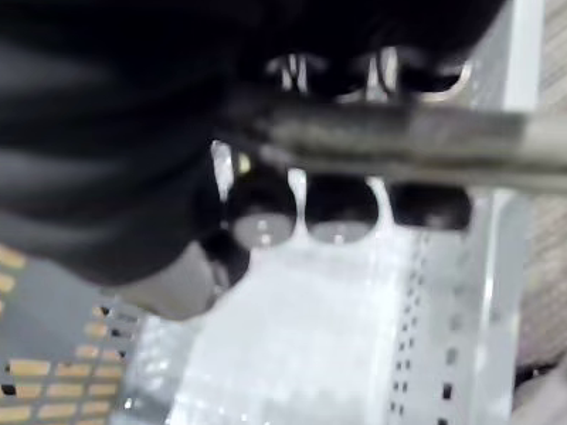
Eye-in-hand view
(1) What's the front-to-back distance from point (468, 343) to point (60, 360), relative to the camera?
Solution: 11.3 centimetres
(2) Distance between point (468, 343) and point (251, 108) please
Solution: 11.6 centimetres
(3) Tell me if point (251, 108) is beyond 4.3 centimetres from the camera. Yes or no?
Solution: yes
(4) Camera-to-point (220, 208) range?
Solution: 9.1 centimetres
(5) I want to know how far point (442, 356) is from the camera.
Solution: 17.3 centimetres
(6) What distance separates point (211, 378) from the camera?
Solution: 32.3 centimetres
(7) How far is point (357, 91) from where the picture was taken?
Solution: 9.7 centimetres
